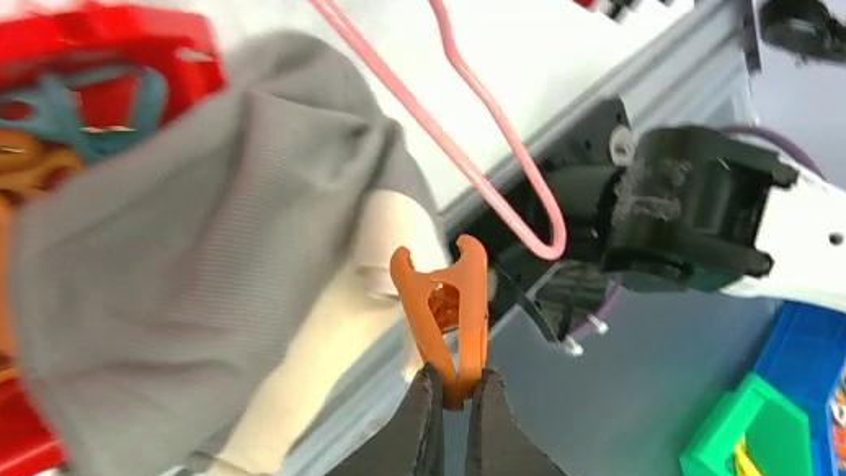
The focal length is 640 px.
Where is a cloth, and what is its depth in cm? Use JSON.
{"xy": [170, 272], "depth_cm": 21.4}
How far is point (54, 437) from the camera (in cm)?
18.9
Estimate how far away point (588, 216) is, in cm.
37.0
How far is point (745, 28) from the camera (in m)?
0.572
